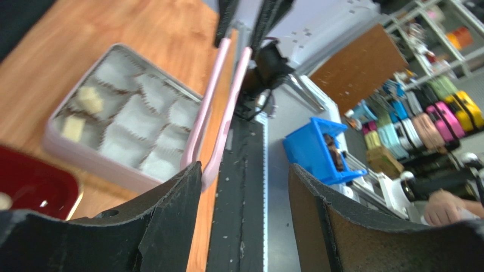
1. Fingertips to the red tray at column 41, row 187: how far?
Something like 10.3 inches.
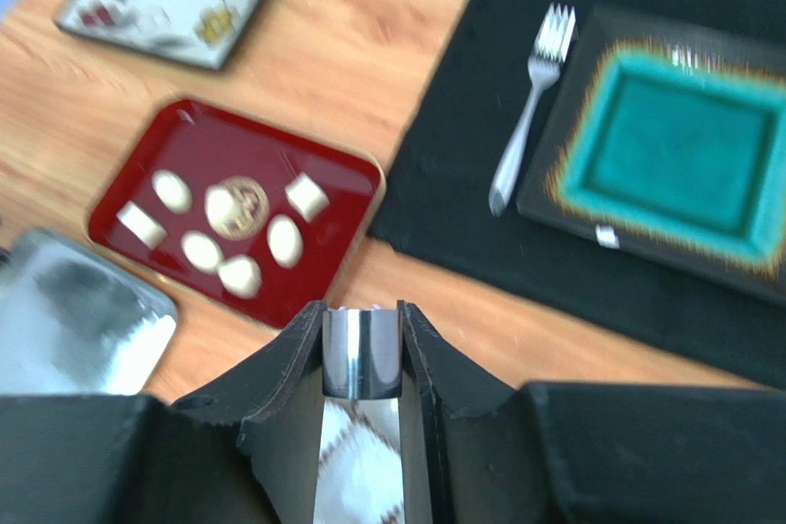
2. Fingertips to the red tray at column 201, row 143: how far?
Something like 14.0 inches.
